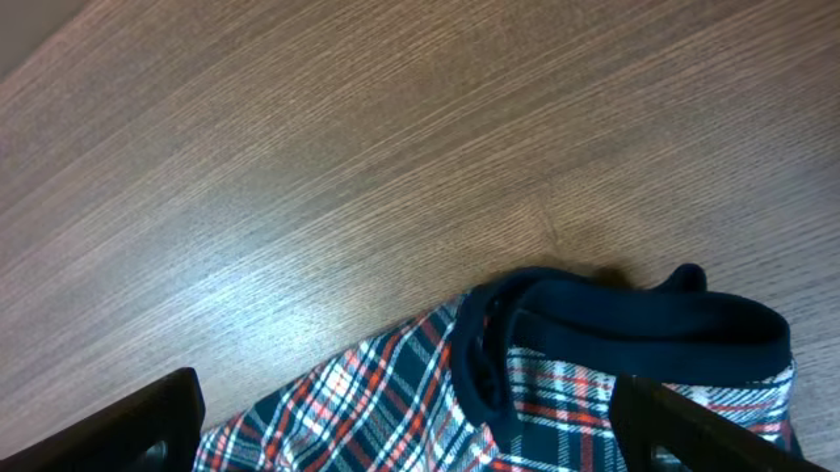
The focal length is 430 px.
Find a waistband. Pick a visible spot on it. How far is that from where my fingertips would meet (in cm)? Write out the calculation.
Where the fingertips would meet: pixel (415, 391), depth ~ 9.5 cm
Waistband: pixel (617, 315), depth ~ 20.0 cm
Forward = object depth - fingertip depth = 20.0 - 9.5 = 10.5 cm
Right of the fingertips ~ 9.5 cm
Down from the fingertips ~ 0.3 cm
Distance = sqrt(forward**2 + right**2 + down**2) = sqrt(10.5**2 + 9.5**2 + 0.3**2) = 14.2 cm
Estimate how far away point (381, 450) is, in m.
0.24
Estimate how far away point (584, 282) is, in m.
0.24
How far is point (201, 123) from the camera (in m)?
0.30
